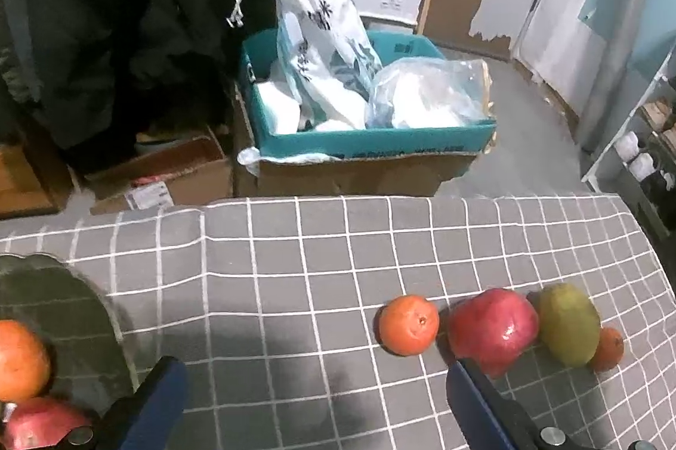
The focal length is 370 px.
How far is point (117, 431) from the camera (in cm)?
6.8
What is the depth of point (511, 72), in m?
1.467
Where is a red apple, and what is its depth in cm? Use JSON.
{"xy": [41, 421], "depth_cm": 16.4}
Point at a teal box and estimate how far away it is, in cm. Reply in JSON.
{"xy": [363, 143], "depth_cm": 44.8}
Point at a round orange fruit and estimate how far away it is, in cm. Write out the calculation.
Pixel: (409, 321)
Edge pixels: (377, 325), (438, 325)
Size in pixels = 438 − 377 = 61 px
Real size ≈ 4.5 cm
Depth = focal length × real size / size in pixels = 370 × 4.5 / 61 = 27.3 cm
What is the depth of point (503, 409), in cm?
7.8
